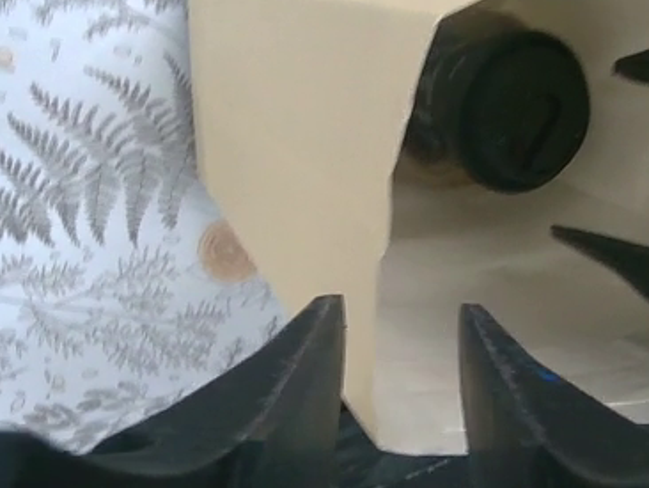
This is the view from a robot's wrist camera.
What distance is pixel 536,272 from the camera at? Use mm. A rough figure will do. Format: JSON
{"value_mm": 317}
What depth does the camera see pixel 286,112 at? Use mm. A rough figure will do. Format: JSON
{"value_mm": 218}
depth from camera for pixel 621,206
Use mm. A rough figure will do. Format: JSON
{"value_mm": 350}
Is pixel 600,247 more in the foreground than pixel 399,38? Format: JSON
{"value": false}
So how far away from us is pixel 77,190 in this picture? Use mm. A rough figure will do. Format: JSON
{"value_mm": 402}
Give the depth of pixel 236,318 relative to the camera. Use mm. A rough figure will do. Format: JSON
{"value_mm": 443}
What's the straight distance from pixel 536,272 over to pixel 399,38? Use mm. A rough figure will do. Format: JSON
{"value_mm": 199}
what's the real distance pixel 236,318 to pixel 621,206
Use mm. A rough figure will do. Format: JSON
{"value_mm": 238}
